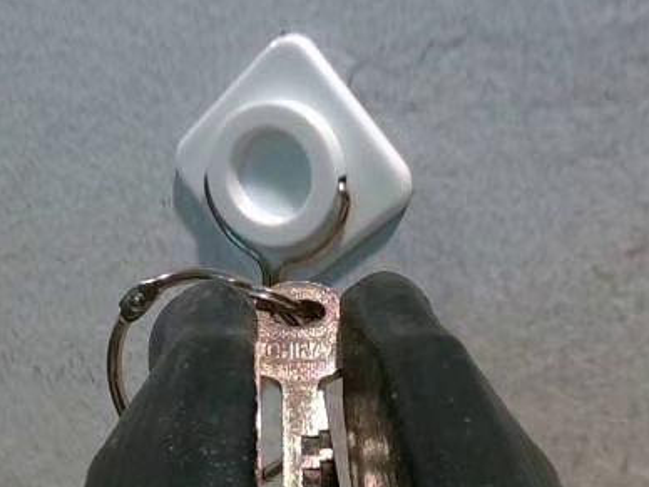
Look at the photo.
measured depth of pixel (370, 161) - 13 cm
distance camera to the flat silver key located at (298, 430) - 11 cm
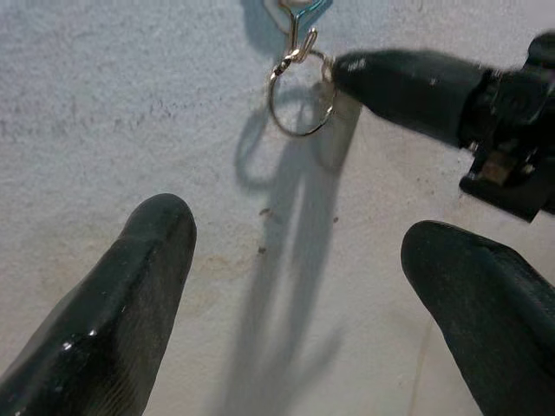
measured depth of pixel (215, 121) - 17 cm
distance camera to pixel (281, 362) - 26 cm
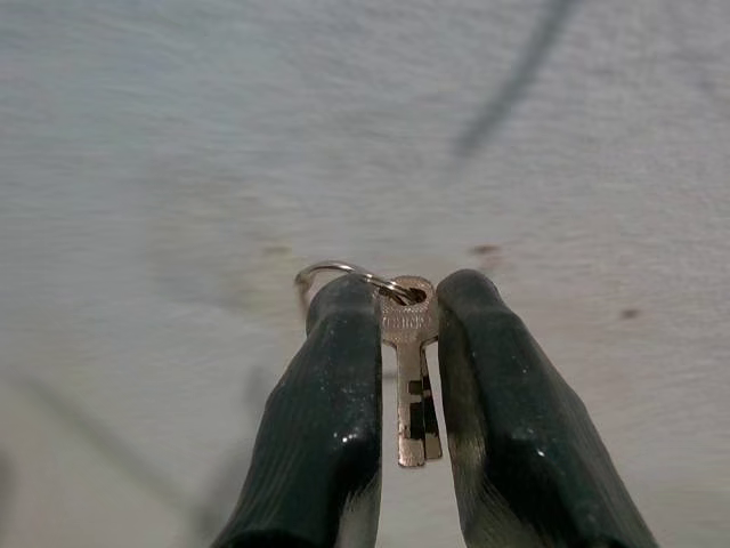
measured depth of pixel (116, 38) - 11 cm
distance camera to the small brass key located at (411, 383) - 11 cm
